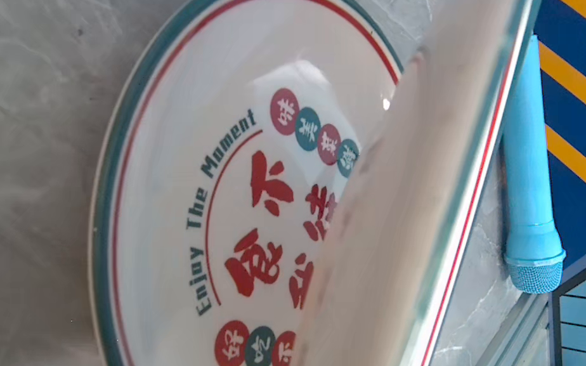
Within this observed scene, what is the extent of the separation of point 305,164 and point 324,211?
2.5 cm

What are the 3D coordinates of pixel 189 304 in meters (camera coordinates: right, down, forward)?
(-0.038, 0.042, 0.150)

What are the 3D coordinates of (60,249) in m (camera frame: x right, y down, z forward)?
(-0.070, 0.019, 0.125)

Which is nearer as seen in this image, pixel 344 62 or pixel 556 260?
pixel 344 62

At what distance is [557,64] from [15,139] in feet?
1.745

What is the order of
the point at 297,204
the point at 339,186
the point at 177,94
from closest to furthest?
the point at 177,94
the point at 297,204
the point at 339,186

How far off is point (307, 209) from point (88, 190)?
0.319ft

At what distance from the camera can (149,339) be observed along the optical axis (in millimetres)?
134

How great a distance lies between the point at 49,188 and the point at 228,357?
0.087 m

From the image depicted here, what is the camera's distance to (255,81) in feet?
0.573

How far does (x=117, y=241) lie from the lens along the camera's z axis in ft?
0.425

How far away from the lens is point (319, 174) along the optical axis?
20.6 cm

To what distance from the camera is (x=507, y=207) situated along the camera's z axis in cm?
41.3

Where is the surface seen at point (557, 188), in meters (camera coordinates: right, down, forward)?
(0.311, 0.009, 0.516)

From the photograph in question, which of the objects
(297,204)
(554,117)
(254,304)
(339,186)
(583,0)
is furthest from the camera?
(554,117)

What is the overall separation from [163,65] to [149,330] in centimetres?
8.1

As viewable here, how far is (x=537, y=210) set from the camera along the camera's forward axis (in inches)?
15.39

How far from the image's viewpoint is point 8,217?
0.116 metres

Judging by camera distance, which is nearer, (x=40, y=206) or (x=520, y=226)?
(x=40, y=206)

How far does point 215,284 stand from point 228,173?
0.040 meters

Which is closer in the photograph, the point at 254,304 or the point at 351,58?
the point at 254,304

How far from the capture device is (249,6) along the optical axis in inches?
6.44

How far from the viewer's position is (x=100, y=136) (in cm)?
13.6
